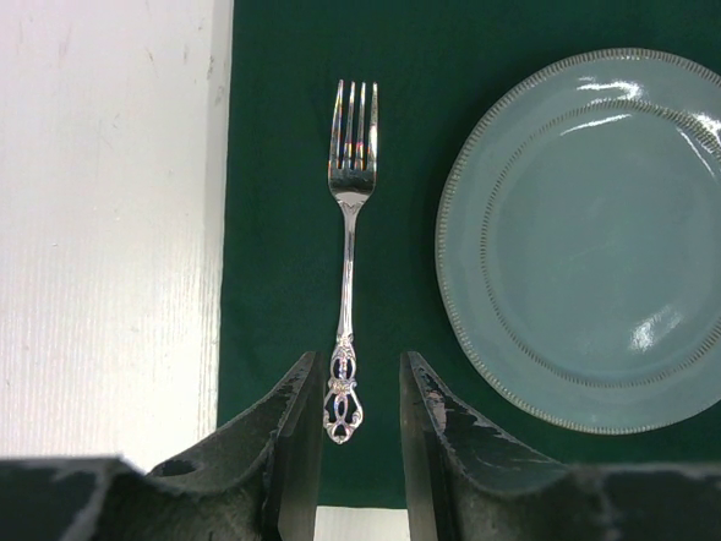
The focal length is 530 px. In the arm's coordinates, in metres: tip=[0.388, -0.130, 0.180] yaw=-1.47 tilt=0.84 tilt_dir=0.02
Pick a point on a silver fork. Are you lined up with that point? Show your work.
Silver fork: at (354, 158)
Where the gripper would land, going straight down: (340, 316)
Offset right in the image ≈ 0.008 m
Offset up in the image ≈ 0.090 m
Image right, in the arm's axes = (cos(yaw), sin(yaw)) = (cos(-1.47), sin(-1.47)) = (0.101, -0.995)
Image up, in the arm's axes = (-sin(yaw), cos(yaw)) = (0.995, 0.101)
Move = offset right · image right + offset up · image up = 0.008 · (0.101, -0.995) + 0.090 · (0.995, 0.101) = (0.090, 0.001) m
Goal = tip + move = (0.388, -0.130) + (0.090, 0.001) = (0.478, -0.129) m
Length of the move = √(0.090² + 0.001²) = 0.090 m
Lined up (within 0.02 m)? 0.090 ≥ 0.02, so no
